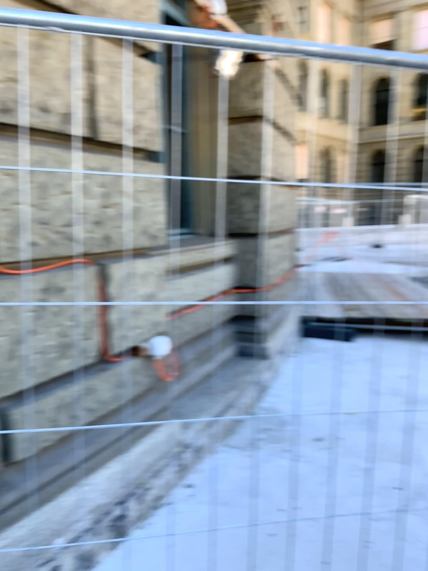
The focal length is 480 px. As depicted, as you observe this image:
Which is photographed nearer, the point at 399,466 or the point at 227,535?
the point at 227,535

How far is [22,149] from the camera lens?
185cm

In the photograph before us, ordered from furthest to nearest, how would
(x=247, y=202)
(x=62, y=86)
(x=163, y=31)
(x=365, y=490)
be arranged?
(x=247, y=202)
(x=365, y=490)
(x=62, y=86)
(x=163, y=31)

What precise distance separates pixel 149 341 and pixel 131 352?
0.15m

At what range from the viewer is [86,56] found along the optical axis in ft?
7.01

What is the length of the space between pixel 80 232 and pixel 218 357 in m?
2.25

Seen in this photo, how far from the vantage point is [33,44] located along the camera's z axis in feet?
6.15

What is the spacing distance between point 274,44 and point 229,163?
10.8 ft

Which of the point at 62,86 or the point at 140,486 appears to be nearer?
the point at 62,86

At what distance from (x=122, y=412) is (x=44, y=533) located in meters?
0.67

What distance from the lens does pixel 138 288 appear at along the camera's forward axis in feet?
8.42

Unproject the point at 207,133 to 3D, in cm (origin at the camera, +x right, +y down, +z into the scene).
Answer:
(-7, -132, 425)

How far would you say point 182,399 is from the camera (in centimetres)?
331

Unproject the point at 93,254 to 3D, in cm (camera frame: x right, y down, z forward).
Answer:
(-56, -14, 222)

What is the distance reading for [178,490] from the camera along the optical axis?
2732 mm

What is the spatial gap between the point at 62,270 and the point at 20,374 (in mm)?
464

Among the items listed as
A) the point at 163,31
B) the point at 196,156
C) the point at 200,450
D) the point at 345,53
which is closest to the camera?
the point at 163,31

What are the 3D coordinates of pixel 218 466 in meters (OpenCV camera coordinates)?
(0.02, 1.14, 3.02)

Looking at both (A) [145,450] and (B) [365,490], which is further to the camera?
(B) [365,490]

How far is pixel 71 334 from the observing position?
2109 millimetres

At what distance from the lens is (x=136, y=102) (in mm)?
2543

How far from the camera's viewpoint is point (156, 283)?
2941 millimetres

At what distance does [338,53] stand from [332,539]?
2.26 meters
